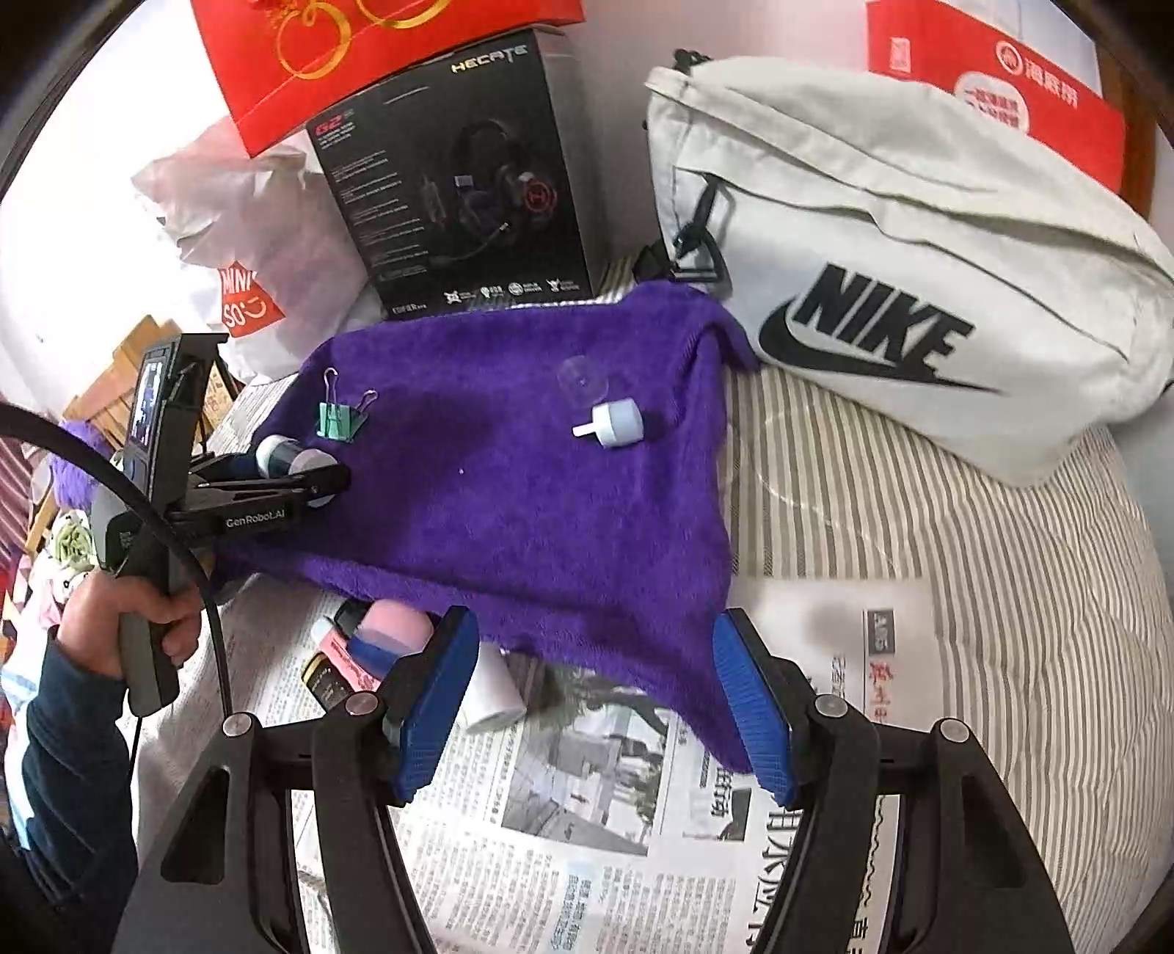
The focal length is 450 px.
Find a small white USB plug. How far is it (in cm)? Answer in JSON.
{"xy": [615, 426], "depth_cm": 22.8}
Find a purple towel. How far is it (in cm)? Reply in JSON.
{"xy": [529, 514], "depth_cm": 23.0}
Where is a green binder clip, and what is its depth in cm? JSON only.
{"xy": [340, 420], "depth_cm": 29.3}
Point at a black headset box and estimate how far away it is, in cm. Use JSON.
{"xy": [470, 191], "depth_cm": 27.9}
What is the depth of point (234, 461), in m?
0.243
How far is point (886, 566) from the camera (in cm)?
18.3
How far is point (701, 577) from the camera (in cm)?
16.0
